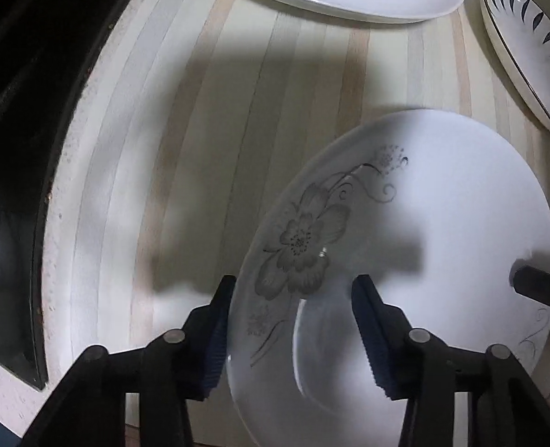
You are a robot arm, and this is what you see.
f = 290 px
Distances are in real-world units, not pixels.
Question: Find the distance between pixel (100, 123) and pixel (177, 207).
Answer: Straight line: 0.066 m.

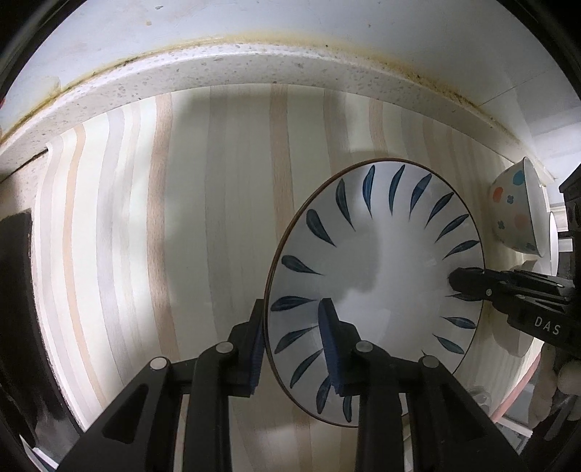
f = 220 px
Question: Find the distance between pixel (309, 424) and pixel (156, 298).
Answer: Straight line: 0.137 m.

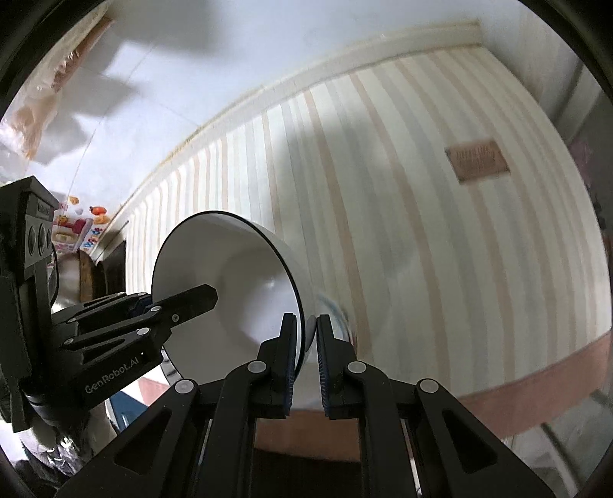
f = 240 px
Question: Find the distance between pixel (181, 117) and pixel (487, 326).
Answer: Straight line: 0.531 m.

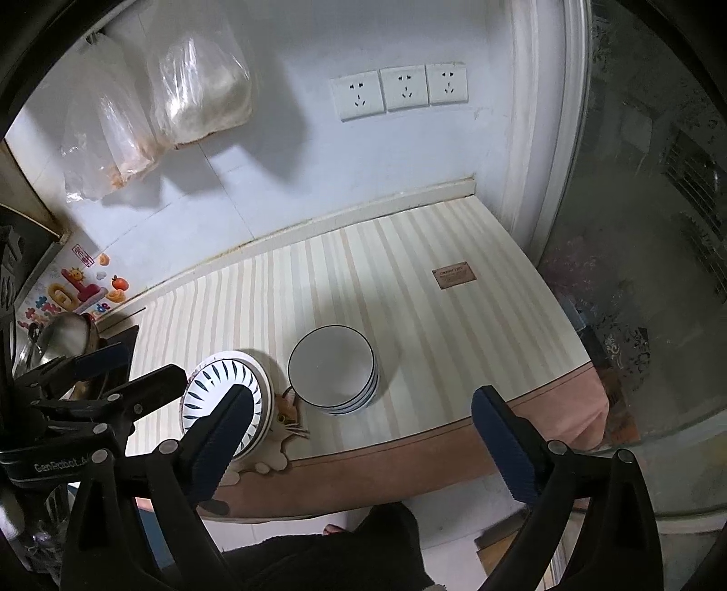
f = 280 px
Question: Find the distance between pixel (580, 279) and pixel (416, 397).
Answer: Straight line: 0.434 m.

